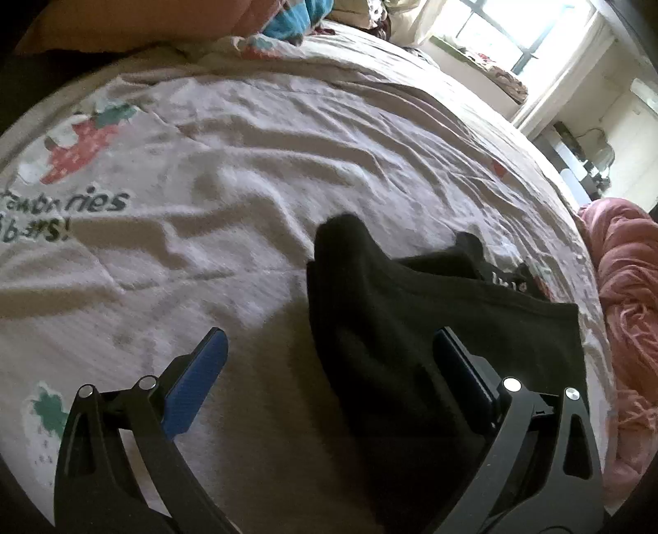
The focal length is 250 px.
Of the spot at (503,111) and the spot at (237,274), is the latter farther from the camera? Return JSON.
Answer:
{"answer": false}
Camera distance of the spot at (295,110)? I need it in centimeters. Return JSON.
Answer:
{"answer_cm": 23.3}
Hey, which is nearer the camera, the spot at (188,151) or the spot at (361,198)? Return JSON.
Answer:
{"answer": "spot at (188,151)"}
Please report the distance between the lens and the spot at (307,221). I need it in centimeters. Return JSON.
Answer:
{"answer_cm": 17.0}
Estimate the distance from the camera to the spot at (188,284). I need it in centimeters. Return JSON.
Answer:
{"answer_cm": 12.2}
